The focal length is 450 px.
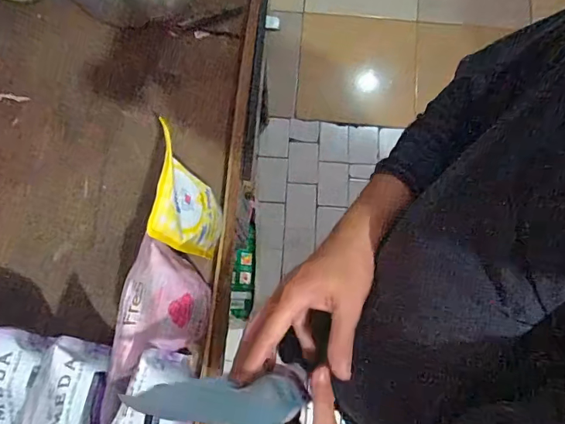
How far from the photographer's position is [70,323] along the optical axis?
0.58m

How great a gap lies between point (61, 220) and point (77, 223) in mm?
22

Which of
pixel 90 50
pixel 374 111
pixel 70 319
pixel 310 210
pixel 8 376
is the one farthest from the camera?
pixel 374 111

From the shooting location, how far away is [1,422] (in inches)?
16.39

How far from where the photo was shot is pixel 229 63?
2.196ft

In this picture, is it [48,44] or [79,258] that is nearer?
[79,258]

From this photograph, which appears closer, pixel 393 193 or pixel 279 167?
pixel 393 193

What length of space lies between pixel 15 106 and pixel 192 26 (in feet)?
0.91

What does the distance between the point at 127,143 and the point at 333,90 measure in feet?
4.71

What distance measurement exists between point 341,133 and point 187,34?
0.86m

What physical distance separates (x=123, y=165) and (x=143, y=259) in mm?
264

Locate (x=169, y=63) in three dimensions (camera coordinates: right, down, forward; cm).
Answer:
(-16.6, -22.0, 66.4)

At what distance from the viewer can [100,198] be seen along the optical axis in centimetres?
62.3

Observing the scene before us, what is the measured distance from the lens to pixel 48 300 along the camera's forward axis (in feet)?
1.92

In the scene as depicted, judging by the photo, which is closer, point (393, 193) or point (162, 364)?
point (393, 193)

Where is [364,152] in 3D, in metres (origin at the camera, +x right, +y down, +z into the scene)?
(0.264, -0.192, 1.456)

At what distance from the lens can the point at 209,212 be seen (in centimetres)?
52.0

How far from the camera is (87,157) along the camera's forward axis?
0.63 m

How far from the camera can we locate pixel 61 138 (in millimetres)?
636

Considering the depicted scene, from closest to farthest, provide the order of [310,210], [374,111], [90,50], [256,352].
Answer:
[256,352]
[90,50]
[310,210]
[374,111]

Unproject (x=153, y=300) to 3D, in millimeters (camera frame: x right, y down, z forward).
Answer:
(-129, 89, 451)

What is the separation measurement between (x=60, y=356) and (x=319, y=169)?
109.8 centimetres

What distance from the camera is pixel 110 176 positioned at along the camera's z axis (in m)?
0.63
